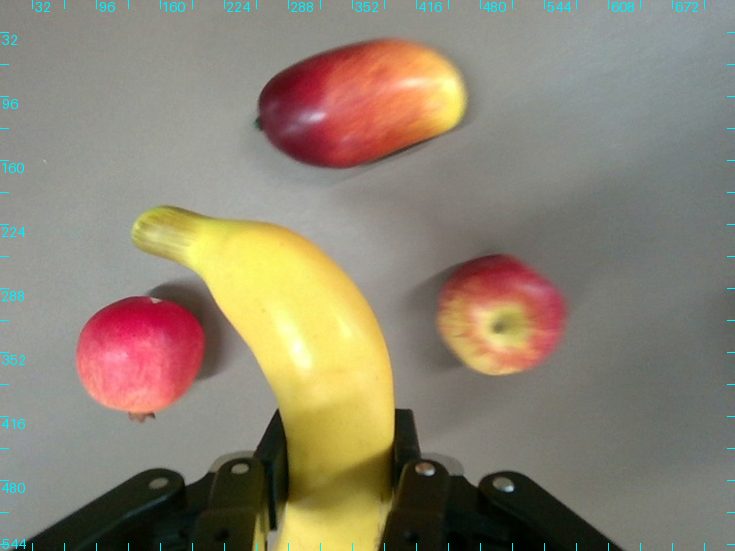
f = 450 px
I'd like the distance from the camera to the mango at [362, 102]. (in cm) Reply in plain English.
24.5 cm from the camera.
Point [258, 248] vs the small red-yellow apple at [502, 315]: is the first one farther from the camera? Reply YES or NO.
NO
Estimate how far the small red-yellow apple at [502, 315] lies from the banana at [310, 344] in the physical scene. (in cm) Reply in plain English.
Looks like 15.3 cm.
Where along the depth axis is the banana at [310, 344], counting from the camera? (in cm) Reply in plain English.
I'd say 12.9 cm.
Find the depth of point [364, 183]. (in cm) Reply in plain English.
Maybe 30.6 cm.
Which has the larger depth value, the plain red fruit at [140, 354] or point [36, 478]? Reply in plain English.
Point [36, 478], I'd say.
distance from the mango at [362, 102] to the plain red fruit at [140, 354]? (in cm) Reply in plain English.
20.2 cm
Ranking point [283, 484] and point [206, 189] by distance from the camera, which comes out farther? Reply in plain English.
Point [206, 189] sits farther back.
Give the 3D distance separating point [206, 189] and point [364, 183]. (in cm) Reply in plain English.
Roughly 11.4 cm in a straight line.
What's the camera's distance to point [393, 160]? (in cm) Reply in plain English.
Depth: 30.1 cm.
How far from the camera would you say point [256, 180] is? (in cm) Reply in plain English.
31.2 cm, roughly.
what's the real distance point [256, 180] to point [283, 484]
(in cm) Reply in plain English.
Looks like 22.8 cm.
